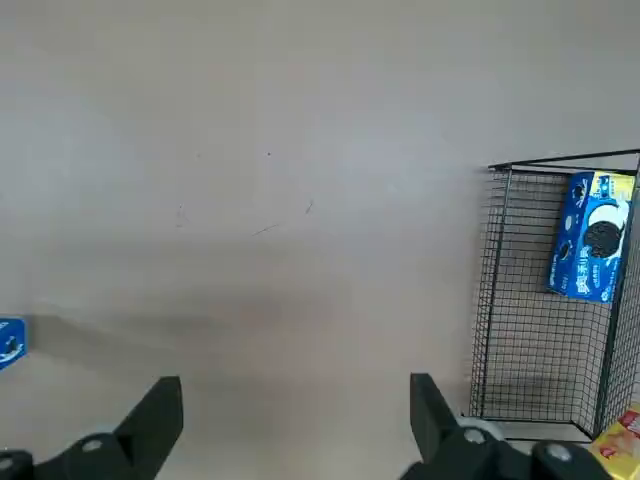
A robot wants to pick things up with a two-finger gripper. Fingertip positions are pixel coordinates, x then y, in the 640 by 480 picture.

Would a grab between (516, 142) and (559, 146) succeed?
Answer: No

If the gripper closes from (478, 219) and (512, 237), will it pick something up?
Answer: Yes

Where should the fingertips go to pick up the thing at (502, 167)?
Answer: [[483, 212], [507, 217]]

